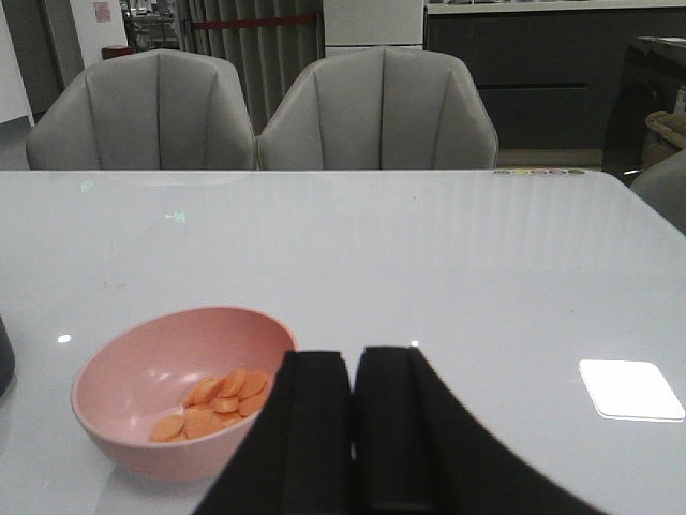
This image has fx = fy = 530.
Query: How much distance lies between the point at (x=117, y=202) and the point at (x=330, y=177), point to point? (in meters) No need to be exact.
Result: 0.32 m
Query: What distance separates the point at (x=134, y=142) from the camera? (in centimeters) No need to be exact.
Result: 119 cm
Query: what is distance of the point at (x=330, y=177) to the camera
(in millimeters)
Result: 856 mm
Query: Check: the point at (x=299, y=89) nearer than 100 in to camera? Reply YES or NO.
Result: YES
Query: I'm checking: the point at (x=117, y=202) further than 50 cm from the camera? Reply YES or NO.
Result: YES
